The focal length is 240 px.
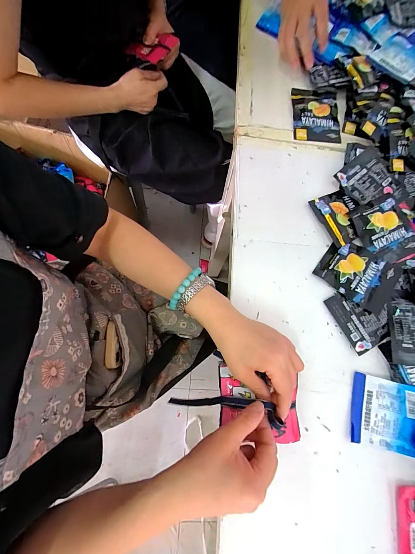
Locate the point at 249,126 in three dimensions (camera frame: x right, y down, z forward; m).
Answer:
(0.075, -0.267, 0.418)

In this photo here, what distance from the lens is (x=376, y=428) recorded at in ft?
1.042

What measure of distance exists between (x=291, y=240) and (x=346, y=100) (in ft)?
1.022

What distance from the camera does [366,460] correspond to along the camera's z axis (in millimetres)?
310

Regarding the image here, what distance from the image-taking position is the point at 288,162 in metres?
0.407

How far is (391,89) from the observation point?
42.9 cm

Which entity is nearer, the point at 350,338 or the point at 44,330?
the point at 44,330

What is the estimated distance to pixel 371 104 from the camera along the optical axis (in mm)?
427

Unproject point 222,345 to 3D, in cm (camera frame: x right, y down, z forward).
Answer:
(1.8, 8.0, 27.8)

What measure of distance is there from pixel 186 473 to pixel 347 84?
2.137 feet

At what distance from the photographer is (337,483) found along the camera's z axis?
0.303 m

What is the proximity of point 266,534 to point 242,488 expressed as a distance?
15.4 centimetres

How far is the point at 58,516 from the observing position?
237 millimetres

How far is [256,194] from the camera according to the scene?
38.4cm

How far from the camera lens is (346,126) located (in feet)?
1.426

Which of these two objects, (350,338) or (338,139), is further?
(338,139)

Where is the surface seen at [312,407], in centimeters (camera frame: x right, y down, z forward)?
(14.2, 17.7, 32.0)

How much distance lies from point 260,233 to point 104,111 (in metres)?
0.469

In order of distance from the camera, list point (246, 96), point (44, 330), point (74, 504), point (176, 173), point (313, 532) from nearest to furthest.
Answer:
point (44, 330)
point (74, 504)
point (313, 532)
point (246, 96)
point (176, 173)

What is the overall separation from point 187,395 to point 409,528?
0.802 m

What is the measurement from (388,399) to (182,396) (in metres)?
0.822

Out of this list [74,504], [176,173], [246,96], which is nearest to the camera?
[74,504]

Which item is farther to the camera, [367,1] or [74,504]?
[367,1]
